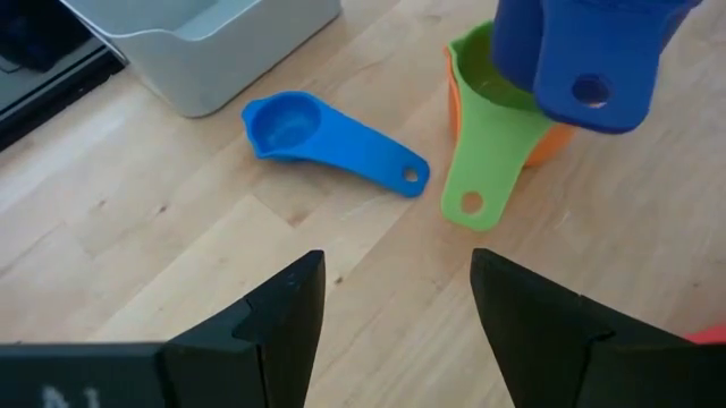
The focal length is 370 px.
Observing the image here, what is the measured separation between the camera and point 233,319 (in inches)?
2.58

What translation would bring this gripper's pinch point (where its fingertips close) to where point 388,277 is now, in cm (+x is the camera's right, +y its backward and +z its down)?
(0.2, -9.6, 2.0)

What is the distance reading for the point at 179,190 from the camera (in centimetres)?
25.5

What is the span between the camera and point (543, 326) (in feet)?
0.23

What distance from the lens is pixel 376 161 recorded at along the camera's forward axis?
0.751 feet

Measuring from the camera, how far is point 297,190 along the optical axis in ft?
0.80

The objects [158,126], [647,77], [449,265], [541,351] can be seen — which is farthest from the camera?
[158,126]

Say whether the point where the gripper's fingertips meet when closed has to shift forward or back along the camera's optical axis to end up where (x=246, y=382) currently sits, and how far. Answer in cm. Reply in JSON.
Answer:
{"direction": "back", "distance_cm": 5.5}

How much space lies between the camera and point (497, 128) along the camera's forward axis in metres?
0.17

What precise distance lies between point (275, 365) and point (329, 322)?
0.448 ft

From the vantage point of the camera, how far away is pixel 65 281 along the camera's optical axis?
0.757ft

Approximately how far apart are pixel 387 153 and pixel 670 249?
0.16 meters

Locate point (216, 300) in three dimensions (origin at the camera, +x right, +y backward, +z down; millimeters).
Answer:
(-87, -211, 54)

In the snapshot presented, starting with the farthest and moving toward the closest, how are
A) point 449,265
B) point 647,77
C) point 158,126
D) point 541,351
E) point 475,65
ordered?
point 158,126
point 475,65
point 449,265
point 647,77
point 541,351

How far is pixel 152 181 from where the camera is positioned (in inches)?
10.34

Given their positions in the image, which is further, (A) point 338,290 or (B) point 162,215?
(B) point 162,215

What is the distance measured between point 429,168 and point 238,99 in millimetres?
167

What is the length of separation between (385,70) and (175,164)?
174 millimetres

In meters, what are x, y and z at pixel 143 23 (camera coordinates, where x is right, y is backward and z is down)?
(-0.200, -0.327, -0.166)

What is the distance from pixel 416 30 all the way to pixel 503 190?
0.657 ft

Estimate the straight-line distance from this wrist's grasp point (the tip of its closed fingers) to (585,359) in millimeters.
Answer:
57

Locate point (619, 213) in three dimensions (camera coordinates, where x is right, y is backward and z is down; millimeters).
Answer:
(144, -206, 3)

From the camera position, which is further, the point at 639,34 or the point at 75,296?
the point at 75,296

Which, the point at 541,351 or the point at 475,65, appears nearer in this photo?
the point at 541,351

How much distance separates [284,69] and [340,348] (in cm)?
22.8

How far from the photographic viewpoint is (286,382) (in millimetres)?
72

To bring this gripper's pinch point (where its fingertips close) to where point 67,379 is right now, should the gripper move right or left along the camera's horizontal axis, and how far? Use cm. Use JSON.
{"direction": "left", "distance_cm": 4.0}
